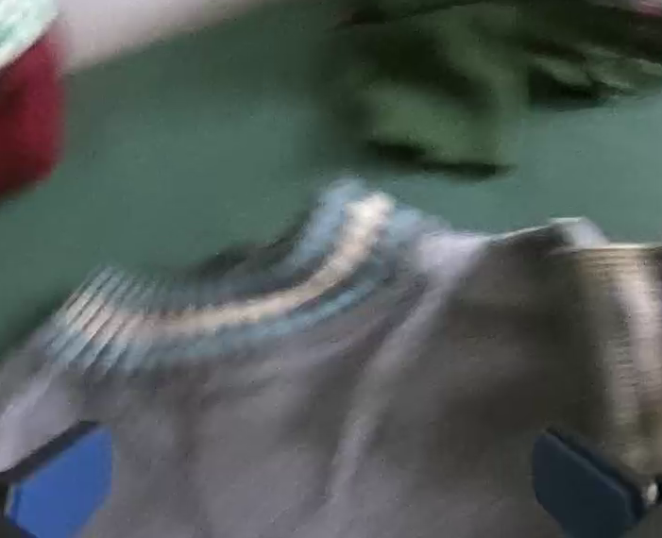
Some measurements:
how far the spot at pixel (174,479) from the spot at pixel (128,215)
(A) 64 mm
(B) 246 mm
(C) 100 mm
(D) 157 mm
(D)
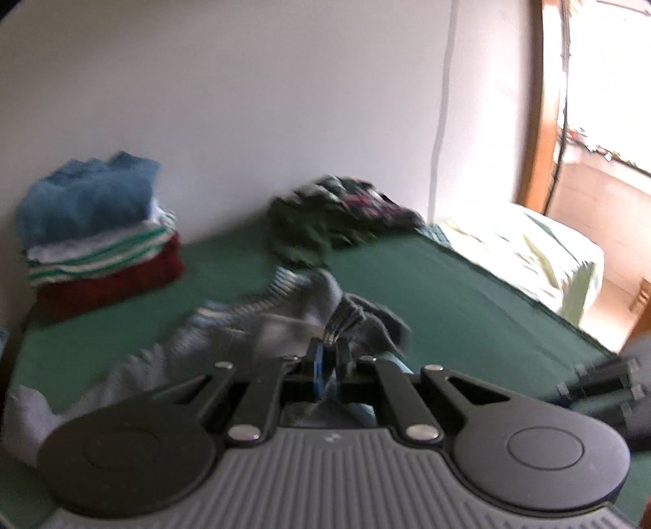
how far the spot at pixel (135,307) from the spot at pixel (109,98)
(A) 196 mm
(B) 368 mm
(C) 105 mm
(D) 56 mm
(B)
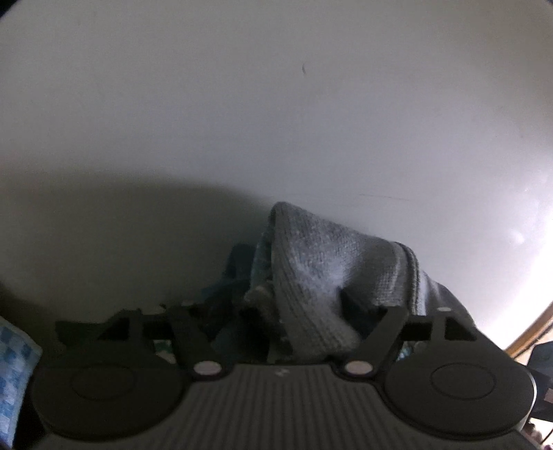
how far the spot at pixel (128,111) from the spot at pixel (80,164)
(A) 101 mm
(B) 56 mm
(B)
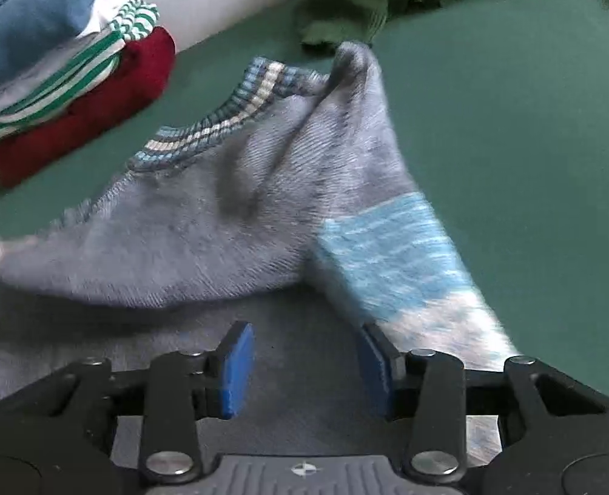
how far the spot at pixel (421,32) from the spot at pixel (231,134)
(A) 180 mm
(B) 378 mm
(A)
